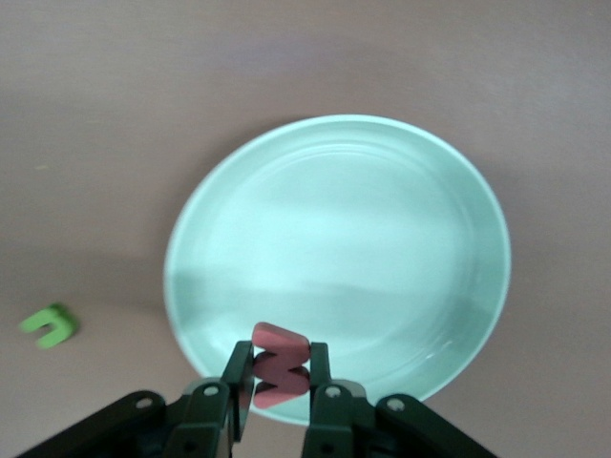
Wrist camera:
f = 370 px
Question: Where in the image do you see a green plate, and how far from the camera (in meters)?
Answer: (362, 239), 0.227 m

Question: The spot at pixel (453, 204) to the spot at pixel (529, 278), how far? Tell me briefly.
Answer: They're about 0.088 m apart.

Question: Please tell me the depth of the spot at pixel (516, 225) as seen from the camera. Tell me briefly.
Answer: Estimated at 0.237 m.

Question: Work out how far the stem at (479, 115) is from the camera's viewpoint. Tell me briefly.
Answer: I can't spot any stem.

